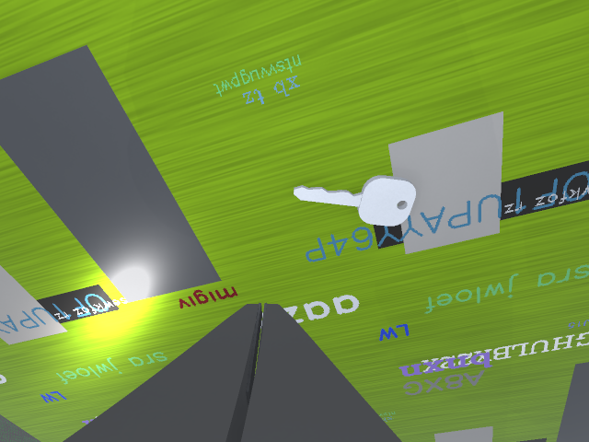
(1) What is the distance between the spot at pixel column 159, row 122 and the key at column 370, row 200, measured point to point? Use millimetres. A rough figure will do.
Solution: Roughly 82 mm.
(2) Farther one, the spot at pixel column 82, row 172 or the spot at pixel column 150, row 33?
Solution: The spot at pixel column 82, row 172.
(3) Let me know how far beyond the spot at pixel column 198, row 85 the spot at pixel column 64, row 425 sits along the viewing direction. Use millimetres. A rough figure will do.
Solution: Roughly 116 mm.
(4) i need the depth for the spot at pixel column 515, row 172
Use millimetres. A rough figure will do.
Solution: Roughly 118 mm.
